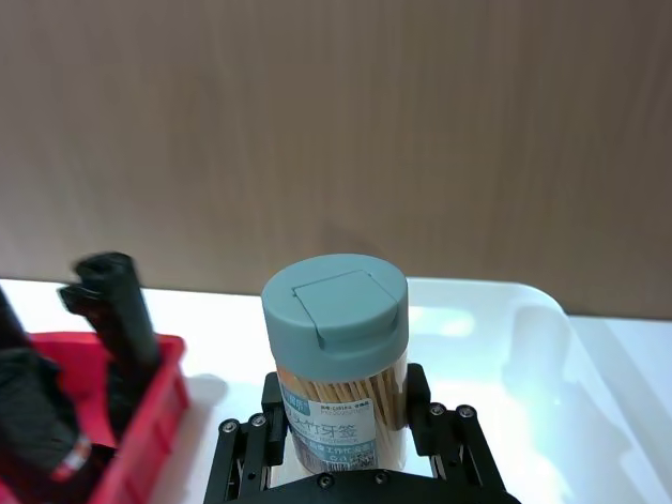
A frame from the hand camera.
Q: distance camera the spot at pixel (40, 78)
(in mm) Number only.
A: 432
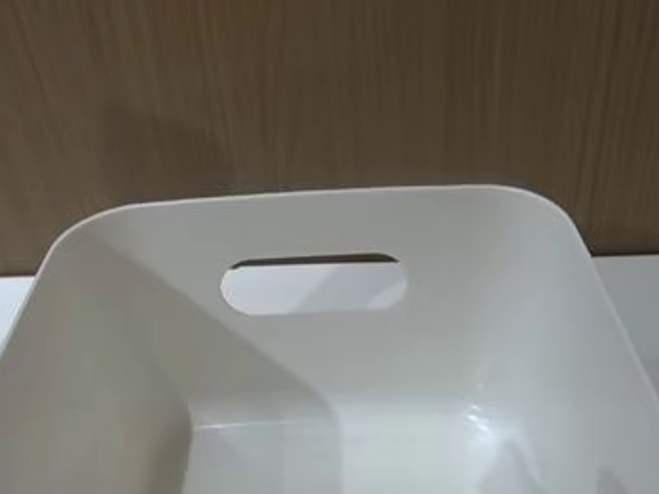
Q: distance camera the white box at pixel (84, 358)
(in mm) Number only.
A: 289
